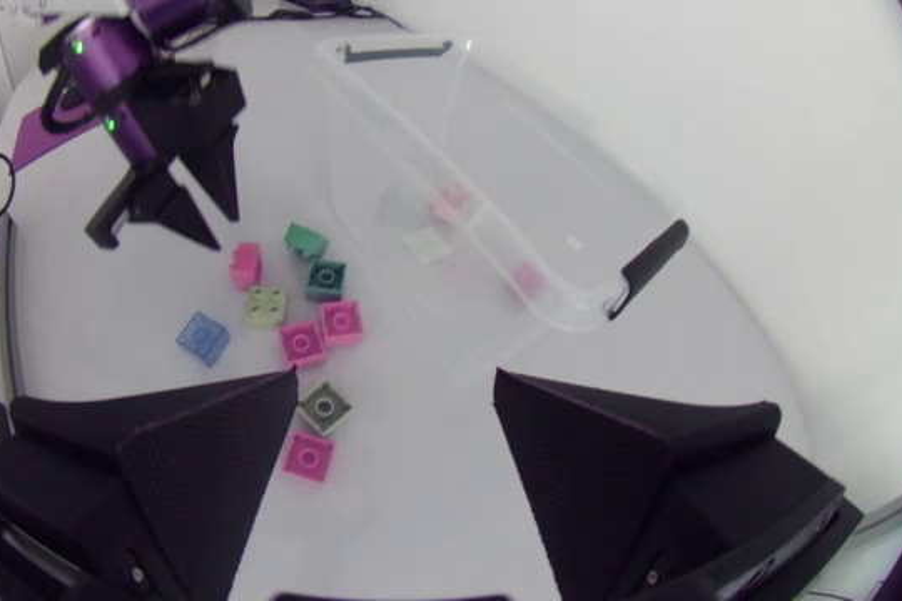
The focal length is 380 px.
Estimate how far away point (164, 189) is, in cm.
21.1
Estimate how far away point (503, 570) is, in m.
0.221
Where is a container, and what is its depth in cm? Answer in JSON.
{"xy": [500, 217], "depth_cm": 16.6}
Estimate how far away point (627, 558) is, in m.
0.045
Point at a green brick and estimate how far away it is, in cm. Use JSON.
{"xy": [306, 241], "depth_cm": 32.7}
